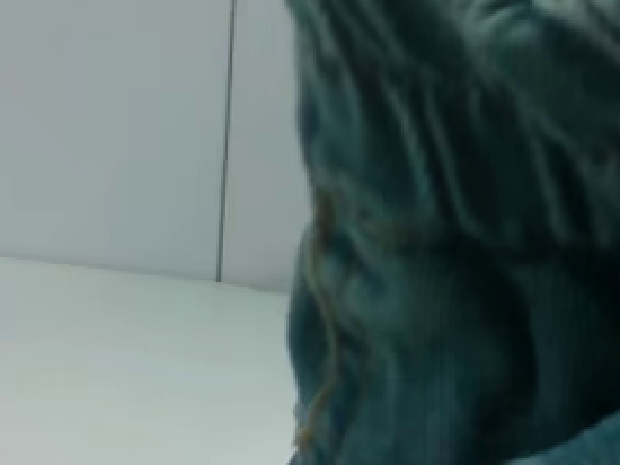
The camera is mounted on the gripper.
- pixel <161, 400> depth value: 69 cm
- depth at pixel <68, 127>: 110 cm
- pixel <163, 143> camera depth: 107 cm
- pixel <93, 104> z-depth: 109 cm
- Euclidean pixel <260, 37>–pixel <190, 53>: 6 cm
- distance from camera to pixel <190, 53>: 106 cm
- distance pixel <161, 400> to pixel <226, 389>: 4 cm
